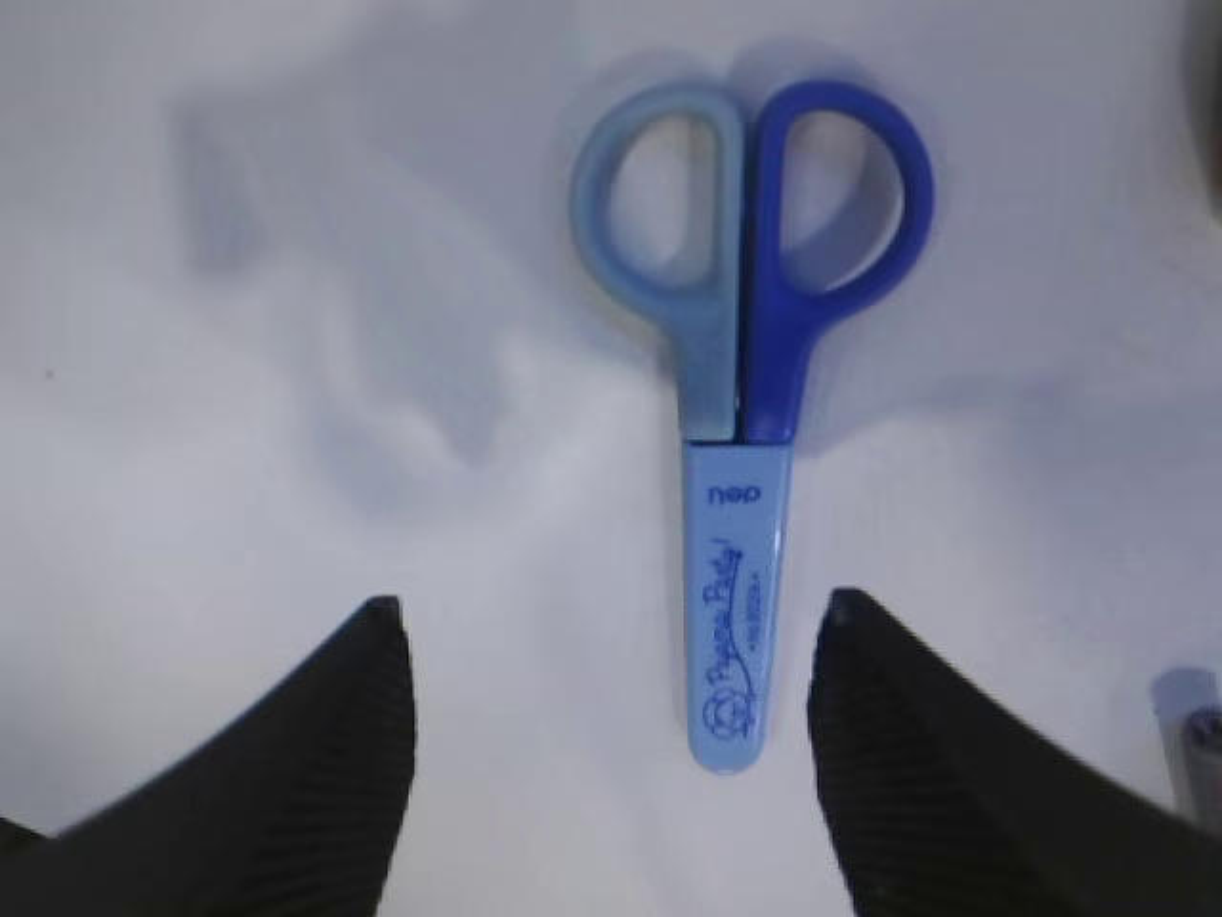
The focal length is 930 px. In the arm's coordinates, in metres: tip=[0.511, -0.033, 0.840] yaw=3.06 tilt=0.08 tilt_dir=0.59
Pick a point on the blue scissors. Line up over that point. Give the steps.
Blue scissors: pixel (741, 449)
Where the gripper would land: (616, 452)
Error right in the picture ≈ 0.021 m
Error up in the picture ≈ 0.006 m
Picture right, in the arm's axes = (cos(yaw), sin(yaw)) = (cos(3.06), sin(3.06)) = (-0.997, 0.082)
Picture up, in the arm's axes = (-sin(yaw), cos(yaw)) = (-0.082, -0.997)
Move = error right * picture right + error up * picture up = 0.021 * (-0.997, 0.082) + 0.006 * (-0.082, -0.997) = (-0.021, -0.004) m
Target = tip + move = (0.511, -0.033) + (-0.021, -0.004) = (0.490, -0.037) m
Length of the move = sqrt((-0.021)^2 + (-0.004)^2) = 0.021 m
Already lined up (within 0.02 m)? 0.021 >= 0.02, so no
